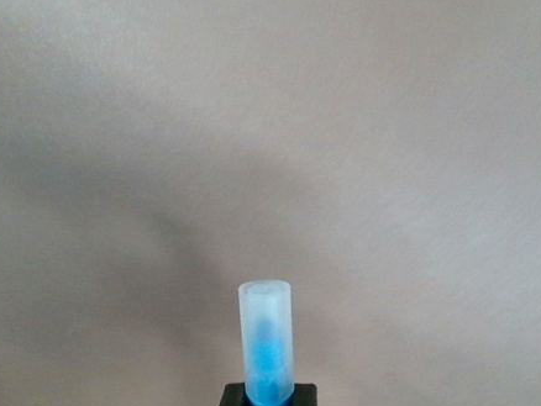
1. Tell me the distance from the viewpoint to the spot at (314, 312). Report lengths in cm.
approx. 24.2 cm
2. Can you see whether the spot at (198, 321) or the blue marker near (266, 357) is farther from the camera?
the spot at (198, 321)
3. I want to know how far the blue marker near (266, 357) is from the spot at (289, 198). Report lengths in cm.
approx. 11.9 cm
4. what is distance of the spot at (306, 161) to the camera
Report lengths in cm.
approx. 24.3 cm
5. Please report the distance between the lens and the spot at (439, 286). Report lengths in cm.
approx. 23.6 cm
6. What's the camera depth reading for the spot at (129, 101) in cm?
approx. 25.2 cm
